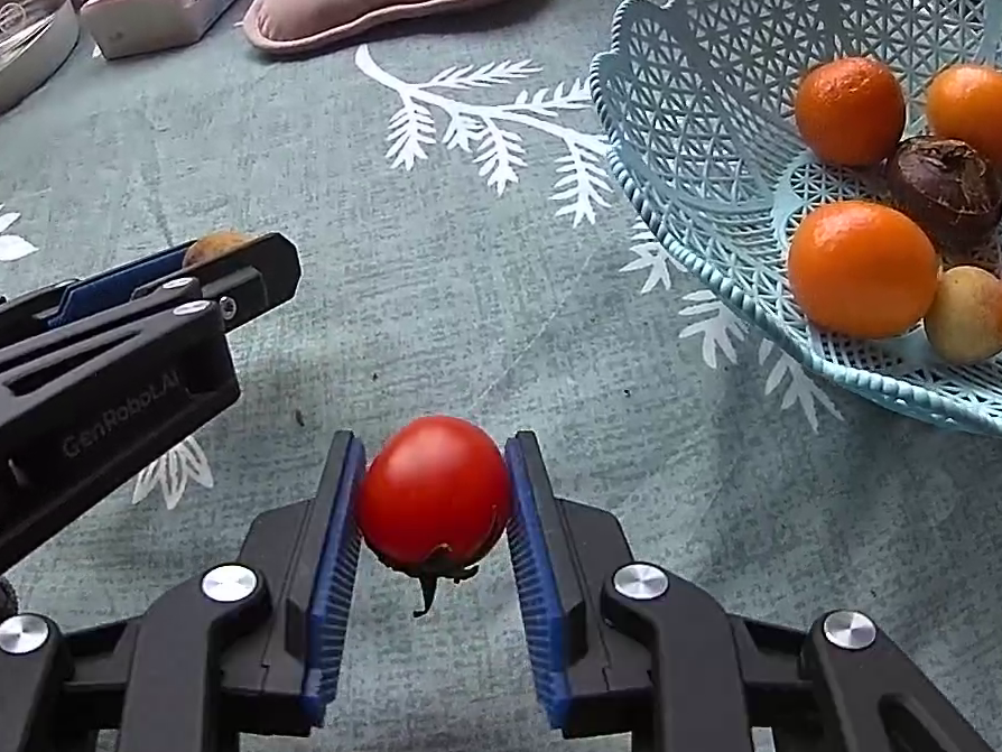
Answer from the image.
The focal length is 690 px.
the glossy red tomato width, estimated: 2.6 cm
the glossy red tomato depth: 10.3 cm
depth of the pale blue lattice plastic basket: 22.0 cm
